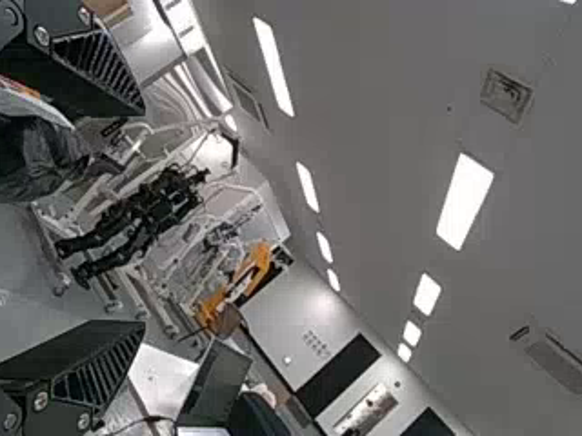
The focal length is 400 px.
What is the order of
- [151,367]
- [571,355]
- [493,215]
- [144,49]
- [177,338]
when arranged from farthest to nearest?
[144,49]
[177,338]
[571,355]
[493,215]
[151,367]

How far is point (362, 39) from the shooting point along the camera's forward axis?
9.450 feet

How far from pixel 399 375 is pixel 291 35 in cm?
713.0

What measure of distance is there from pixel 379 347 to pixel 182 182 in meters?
6.619

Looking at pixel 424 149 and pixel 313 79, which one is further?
pixel 313 79

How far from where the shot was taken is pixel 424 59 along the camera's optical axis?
8.260ft

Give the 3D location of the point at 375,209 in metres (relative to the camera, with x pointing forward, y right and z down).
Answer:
(4.664, 0.993, -0.097)

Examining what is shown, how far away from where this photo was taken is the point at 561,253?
2.628 metres

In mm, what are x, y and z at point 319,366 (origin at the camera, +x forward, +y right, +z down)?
(8295, 590, 3113)

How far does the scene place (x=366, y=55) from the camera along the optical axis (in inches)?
116.68

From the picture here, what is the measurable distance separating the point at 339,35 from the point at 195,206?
1835 millimetres

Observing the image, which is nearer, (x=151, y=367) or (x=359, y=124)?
(x=151, y=367)

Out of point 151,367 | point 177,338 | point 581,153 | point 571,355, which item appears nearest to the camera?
point 151,367

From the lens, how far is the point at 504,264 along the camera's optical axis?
10.669 ft

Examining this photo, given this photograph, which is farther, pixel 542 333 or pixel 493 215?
pixel 542 333

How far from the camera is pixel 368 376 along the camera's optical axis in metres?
8.250

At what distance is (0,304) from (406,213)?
3.447m

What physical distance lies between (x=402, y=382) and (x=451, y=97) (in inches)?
283.23

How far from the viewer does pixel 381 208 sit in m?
4.514

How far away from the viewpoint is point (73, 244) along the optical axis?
9.840ft

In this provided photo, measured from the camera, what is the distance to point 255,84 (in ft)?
16.906

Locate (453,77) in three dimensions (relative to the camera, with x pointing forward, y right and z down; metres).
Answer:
(2.414, 0.996, -0.864)

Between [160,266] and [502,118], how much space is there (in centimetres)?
424.2
